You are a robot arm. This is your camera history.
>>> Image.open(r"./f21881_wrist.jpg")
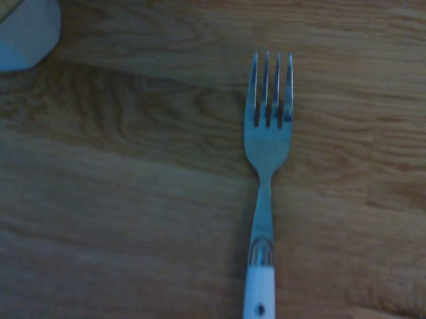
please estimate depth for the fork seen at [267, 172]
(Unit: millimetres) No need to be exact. 225mm.
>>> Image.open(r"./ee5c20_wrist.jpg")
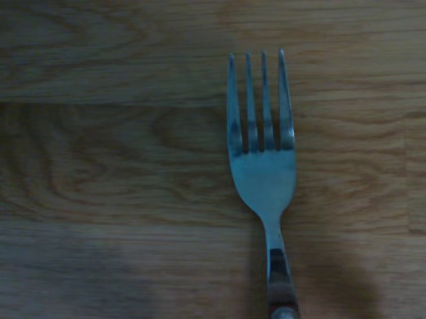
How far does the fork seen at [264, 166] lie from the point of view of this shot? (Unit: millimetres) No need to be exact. 165mm.
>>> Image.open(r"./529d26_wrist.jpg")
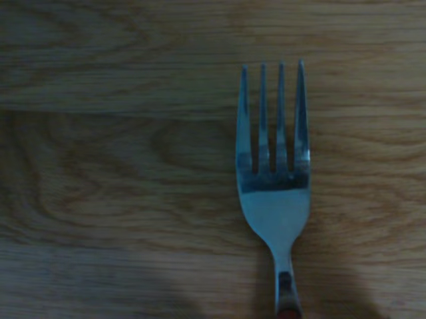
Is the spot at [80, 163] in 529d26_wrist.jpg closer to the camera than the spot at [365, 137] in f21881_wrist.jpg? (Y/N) Y.
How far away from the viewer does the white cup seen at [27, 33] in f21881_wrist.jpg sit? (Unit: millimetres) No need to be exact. 241mm.
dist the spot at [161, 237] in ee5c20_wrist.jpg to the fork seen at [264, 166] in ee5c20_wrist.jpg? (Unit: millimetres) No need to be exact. 52mm.
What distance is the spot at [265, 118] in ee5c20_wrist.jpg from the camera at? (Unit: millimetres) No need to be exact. 169mm.
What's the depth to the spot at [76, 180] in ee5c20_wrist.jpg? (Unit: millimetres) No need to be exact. 171mm.
